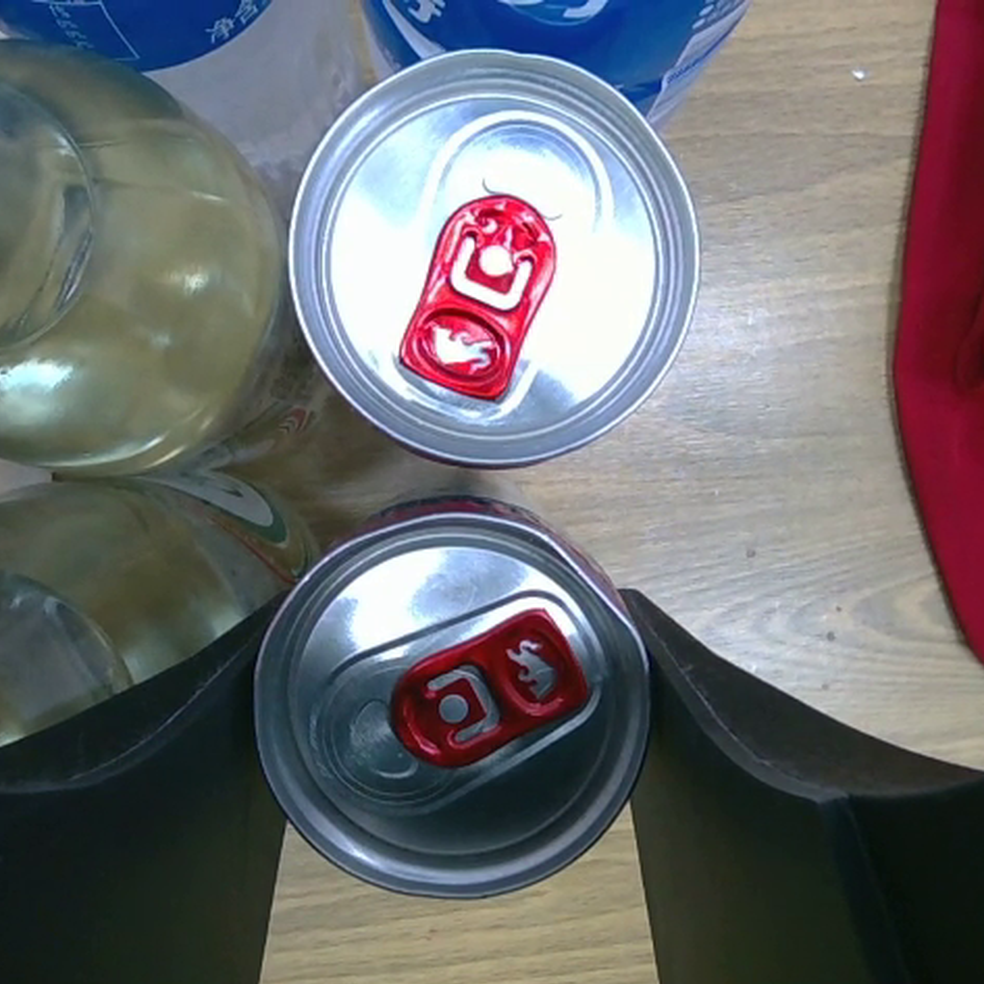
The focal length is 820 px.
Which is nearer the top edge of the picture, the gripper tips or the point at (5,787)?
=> the gripper tips
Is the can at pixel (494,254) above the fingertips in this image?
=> yes
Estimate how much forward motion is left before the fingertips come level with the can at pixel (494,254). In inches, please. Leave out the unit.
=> 0.3
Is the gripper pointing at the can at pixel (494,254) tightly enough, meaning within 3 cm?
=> no
